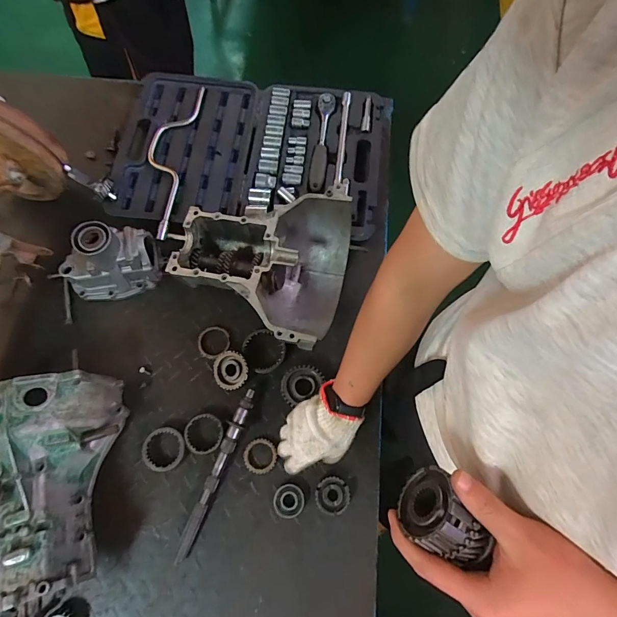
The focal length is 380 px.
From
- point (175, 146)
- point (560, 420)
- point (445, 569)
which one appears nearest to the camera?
point (560, 420)

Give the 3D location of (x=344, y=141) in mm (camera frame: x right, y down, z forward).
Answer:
(78, -361, 812)

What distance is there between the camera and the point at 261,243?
0.721m

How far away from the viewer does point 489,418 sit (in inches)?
10.95

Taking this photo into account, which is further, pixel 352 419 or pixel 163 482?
pixel 163 482

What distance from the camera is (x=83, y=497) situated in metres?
0.598

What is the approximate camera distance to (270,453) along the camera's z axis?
25.87 inches

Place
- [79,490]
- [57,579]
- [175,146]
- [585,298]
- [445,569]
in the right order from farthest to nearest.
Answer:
[175,146]
[79,490]
[57,579]
[445,569]
[585,298]

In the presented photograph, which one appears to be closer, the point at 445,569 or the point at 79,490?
the point at 445,569

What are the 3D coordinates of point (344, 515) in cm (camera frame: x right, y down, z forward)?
(6.0, 34.4, 62.5)

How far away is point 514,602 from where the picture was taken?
0.248 m

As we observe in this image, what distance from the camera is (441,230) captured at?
30.2 centimetres

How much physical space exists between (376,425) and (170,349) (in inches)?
16.19

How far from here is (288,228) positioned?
706mm

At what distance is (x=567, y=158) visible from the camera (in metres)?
0.193

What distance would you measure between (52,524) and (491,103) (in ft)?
2.383

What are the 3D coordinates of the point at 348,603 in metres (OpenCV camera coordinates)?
(0.062, 0.462, 0.588)

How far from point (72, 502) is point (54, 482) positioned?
0.042 m

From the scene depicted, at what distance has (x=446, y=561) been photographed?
0.890 ft

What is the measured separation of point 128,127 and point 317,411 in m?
0.798

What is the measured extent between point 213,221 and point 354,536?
1.957ft

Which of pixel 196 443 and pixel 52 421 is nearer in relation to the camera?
pixel 52 421

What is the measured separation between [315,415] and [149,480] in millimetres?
328
